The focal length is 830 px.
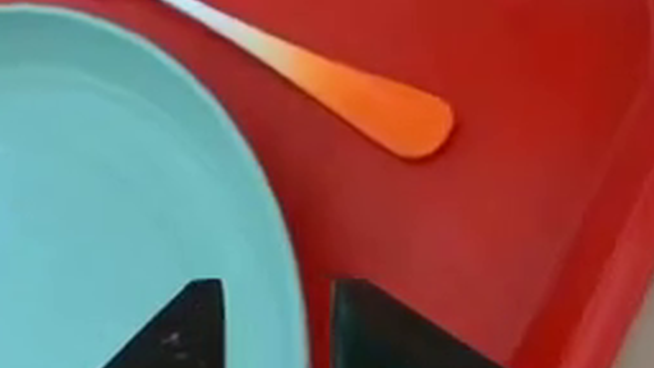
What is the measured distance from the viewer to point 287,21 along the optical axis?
0.915 ft

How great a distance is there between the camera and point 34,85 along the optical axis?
28.4cm

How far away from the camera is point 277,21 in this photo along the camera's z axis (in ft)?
0.918

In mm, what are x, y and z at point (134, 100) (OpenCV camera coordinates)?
(-63, -27, 264)

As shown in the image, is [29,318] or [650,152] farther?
[29,318]

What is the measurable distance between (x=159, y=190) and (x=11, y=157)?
6.5 cm

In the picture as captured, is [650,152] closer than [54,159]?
Yes

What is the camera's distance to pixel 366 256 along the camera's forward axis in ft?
0.805

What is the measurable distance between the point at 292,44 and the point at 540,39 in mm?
77

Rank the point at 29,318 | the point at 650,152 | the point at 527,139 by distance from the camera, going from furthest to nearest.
the point at 29,318
the point at 527,139
the point at 650,152

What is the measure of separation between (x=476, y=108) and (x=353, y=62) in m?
0.042

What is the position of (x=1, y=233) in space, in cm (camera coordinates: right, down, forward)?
(-11.6, 1.8, 28.0)

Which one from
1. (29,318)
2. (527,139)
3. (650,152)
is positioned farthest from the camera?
(29,318)

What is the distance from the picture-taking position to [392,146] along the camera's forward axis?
0.826 ft

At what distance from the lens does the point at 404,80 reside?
0.260 m

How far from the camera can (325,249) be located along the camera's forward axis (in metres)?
0.250

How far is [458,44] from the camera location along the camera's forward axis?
25.9 centimetres

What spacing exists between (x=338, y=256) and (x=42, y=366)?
103 mm

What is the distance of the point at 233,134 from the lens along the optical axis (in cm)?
23.0

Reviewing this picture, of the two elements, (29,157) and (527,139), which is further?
(29,157)

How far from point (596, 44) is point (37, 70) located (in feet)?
0.595

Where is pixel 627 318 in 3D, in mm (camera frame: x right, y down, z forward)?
(69, 32, 206)

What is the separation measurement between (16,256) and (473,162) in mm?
156
